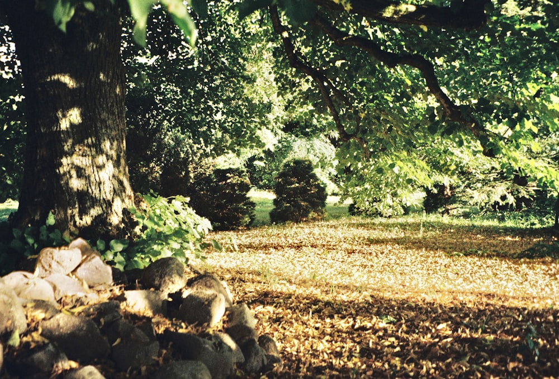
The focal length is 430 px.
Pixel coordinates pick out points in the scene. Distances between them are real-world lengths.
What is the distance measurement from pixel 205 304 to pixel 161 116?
25.5 ft

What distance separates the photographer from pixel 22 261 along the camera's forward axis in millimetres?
3373

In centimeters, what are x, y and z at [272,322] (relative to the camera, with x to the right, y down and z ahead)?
(-7, 133, 433)

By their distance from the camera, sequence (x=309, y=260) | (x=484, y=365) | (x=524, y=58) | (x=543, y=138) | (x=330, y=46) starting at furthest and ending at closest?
(x=543, y=138)
(x=309, y=260)
(x=330, y=46)
(x=524, y=58)
(x=484, y=365)

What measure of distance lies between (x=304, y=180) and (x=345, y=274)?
25.8ft

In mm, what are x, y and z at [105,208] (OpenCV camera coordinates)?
(-1598, 178, 3992)

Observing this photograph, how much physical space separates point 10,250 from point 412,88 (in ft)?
19.7

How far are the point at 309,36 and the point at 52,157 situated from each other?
183 inches

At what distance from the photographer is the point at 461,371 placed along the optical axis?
134 inches

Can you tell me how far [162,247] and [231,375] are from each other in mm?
1619

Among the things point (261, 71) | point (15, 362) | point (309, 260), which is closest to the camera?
point (15, 362)

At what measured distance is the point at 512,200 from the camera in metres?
14.7

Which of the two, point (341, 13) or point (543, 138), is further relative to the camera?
point (543, 138)

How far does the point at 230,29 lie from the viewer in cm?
921

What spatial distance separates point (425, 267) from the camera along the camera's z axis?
8148 mm

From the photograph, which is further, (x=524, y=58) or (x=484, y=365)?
(x=524, y=58)

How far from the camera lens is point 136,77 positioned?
8.38m

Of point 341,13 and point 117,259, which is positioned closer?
point 117,259

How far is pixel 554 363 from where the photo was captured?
3.48 meters

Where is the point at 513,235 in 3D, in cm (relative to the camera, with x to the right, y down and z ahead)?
(635, 125, 1177)

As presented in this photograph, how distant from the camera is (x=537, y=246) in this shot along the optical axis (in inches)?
360

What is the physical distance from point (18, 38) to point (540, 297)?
6956 millimetres

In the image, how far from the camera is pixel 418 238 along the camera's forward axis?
11336 mm
